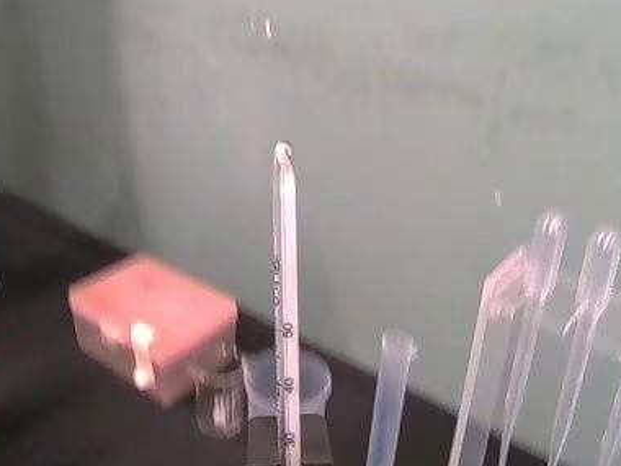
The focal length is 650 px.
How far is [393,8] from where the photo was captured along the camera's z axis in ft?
2.268

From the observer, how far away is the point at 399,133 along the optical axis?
29.38 inches

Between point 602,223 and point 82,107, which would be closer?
point 602,223

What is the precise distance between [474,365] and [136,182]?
0.870 metres

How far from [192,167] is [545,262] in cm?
75.5

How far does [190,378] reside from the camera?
495 millimetres

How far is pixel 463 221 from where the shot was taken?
29.21 inches

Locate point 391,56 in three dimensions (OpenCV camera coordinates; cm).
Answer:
(8.8, -19.5, 71.4)

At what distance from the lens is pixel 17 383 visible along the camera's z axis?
49.8 centimetres

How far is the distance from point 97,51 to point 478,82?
650 millimetres

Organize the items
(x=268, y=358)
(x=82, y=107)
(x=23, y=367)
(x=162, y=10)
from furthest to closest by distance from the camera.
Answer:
(x=82, y=107) > (x=162, y=10) > (x=23, y=367) > (x=268, y=358)

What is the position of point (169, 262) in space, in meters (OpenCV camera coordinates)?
(-0.250, 0.052, 1.123)

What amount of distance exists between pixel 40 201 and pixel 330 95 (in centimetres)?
82.6

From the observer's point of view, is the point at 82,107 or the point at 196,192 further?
the point at 82,107

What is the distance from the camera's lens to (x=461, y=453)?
0.357 m

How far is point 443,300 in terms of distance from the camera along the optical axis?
0.798m

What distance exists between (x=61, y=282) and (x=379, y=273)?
1.314 feet

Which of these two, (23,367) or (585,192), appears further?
(585,192)

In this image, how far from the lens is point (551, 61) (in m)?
0.618

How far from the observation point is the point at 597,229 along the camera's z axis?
655mm

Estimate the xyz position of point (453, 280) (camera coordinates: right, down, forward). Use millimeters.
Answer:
(166, 55, 780)

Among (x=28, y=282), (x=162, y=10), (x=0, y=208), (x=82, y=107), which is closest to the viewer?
(x=28, y=282)

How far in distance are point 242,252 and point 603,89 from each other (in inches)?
22.06
